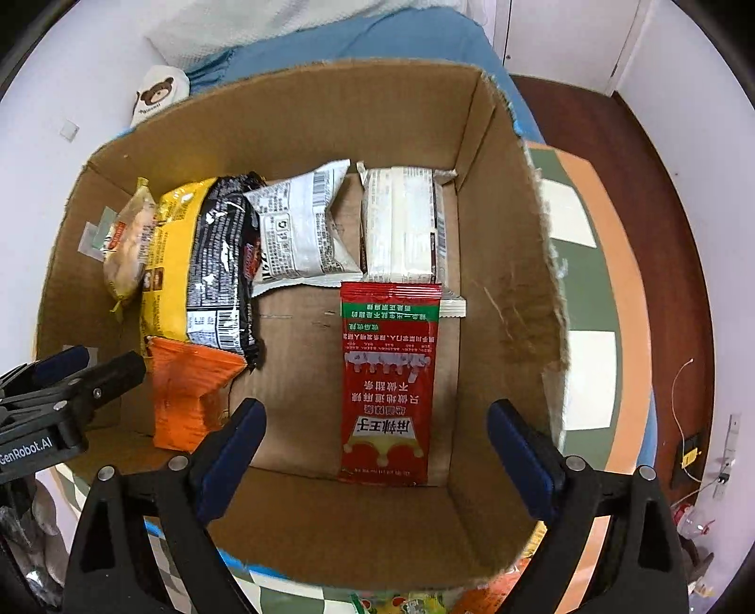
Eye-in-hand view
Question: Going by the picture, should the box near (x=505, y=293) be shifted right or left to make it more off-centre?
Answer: right

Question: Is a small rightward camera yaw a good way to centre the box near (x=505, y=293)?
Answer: yes

